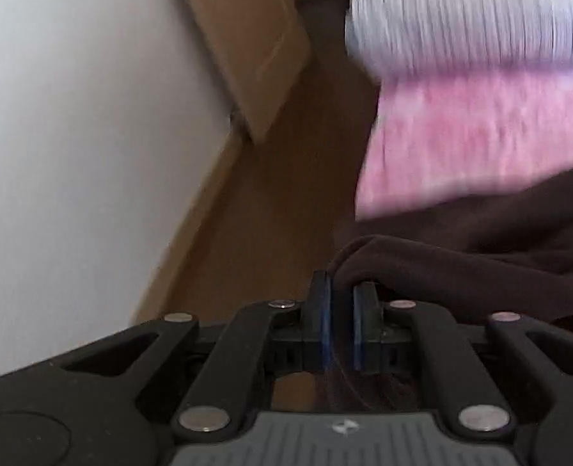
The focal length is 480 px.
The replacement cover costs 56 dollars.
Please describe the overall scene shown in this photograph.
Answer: The photograph shows a blurred indoor view in which a black gripper at the bottom holds a piece of dark fabric. Pink and white patterned material lies at the upper right, while a pale wall and a brown floor appear on the left and in the middle.
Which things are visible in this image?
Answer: A black gripper, dark cloth, pink patterned fabric, a whitish textured item, a pale wall, a brown floor and a brown upright panel are visible.
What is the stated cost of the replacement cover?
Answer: The stated cost of the replacement cover is 56 dollars.
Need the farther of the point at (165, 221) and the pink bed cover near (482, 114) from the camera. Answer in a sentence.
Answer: The point at (165, 221) is deeper.
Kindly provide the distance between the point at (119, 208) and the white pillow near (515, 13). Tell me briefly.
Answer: Just about 1.07 metres.
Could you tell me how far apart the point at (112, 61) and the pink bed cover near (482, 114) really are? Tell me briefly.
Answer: Best guess: 1.07 metres.
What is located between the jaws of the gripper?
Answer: A piece of dark fabric.
